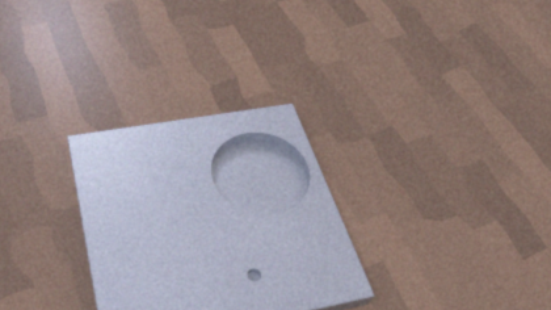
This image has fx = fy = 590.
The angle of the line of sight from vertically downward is 38 deg.
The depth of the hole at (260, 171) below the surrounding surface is 0.7 cm.
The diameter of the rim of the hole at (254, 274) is 0.7 cm.
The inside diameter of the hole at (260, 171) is 5.4 cm.
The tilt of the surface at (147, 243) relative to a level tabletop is 0 deg.
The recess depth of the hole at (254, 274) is 0.4 cm.
